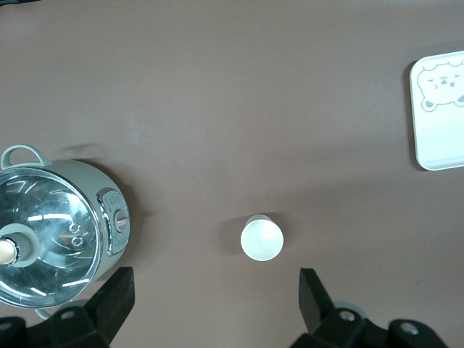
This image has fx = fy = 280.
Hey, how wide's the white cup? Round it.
Approximately 8 cm.
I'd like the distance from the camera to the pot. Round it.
Approximately 52 cm.
